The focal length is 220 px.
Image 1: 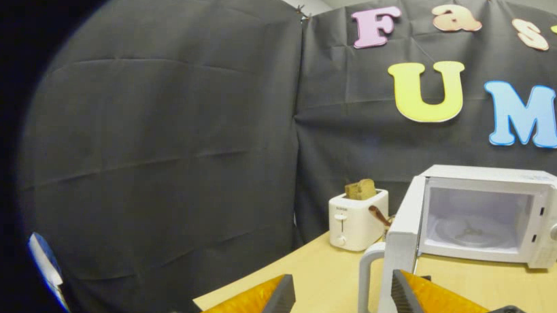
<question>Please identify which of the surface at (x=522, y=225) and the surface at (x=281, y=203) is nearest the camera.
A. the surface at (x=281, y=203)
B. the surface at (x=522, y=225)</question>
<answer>B</answer>
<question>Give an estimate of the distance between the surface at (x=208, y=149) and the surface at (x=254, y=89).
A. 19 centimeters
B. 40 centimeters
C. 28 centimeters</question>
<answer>B</answer>
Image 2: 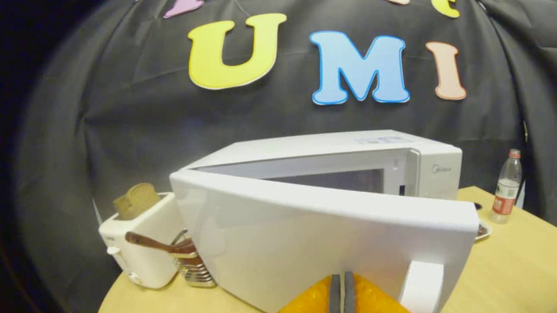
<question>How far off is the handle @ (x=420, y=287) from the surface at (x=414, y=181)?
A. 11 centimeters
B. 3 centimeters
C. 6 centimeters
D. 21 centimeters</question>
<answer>D</answer>
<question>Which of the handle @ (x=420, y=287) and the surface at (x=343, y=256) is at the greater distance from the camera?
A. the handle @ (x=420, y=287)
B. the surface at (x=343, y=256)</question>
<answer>B</answer>
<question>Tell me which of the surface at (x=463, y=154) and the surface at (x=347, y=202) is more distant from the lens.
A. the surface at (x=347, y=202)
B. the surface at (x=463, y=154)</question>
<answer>B</answer>
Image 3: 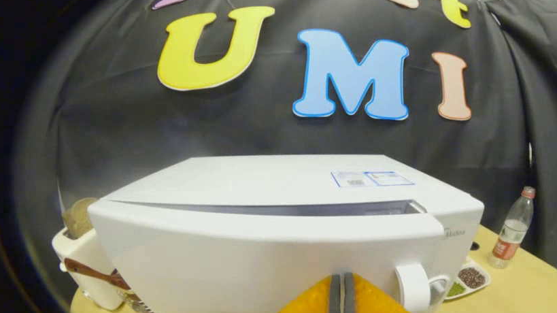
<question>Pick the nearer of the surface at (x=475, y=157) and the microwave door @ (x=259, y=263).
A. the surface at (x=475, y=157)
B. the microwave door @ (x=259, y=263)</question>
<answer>B</answer>
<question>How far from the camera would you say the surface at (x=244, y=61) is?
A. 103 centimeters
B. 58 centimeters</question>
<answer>B</answer>
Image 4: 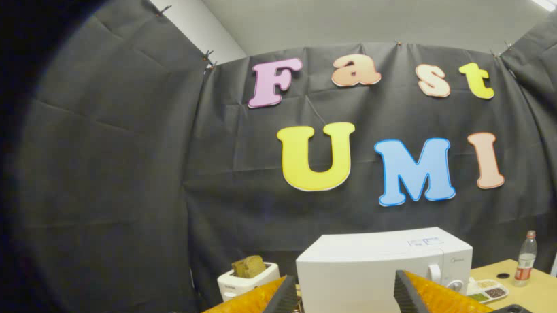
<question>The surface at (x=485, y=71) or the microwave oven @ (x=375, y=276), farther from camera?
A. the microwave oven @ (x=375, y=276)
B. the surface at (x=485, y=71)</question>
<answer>B</answer>
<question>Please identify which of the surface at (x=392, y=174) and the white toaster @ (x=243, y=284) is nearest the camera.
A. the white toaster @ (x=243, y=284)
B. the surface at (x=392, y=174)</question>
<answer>A</answer>
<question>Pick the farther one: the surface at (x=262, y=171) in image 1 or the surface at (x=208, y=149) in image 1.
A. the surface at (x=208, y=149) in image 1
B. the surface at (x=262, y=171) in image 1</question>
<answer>B</answer>
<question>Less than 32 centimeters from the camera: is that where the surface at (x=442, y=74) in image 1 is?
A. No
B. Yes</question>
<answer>A</answer>
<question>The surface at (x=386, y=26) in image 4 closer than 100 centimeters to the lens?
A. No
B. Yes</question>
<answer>A</answer>
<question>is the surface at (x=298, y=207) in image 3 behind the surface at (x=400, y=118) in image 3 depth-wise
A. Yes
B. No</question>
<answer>B</answer>
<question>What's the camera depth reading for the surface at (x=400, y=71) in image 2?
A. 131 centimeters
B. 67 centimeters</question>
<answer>B</answer>
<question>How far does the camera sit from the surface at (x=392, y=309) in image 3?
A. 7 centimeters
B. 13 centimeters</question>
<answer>A</answer>
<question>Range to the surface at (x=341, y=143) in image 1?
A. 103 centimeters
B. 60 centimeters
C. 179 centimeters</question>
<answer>A</answer>
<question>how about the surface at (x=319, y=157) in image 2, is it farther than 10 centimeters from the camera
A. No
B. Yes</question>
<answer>B</answer>
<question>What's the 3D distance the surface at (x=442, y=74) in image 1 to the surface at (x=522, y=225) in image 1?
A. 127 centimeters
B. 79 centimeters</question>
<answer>B</answer>
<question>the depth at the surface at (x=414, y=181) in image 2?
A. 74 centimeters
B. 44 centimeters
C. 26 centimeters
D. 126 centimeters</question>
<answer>C</answer>
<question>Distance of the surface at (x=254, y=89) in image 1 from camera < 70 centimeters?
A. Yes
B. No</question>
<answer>B</answer>
